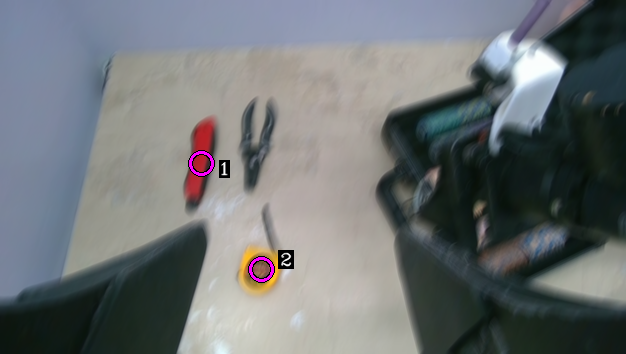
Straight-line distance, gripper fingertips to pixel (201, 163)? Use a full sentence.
Measured from the fingertips, pixel (201, 163) is 42 centimeters away.
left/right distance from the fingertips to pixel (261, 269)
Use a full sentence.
For the fingers to line up with pixel (261, 269), the hand should shift 7 centimeters left.
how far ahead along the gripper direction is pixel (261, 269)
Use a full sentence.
The remaining forward travel before the fingers are even with pixel (261, 269) is 13 centimeters.
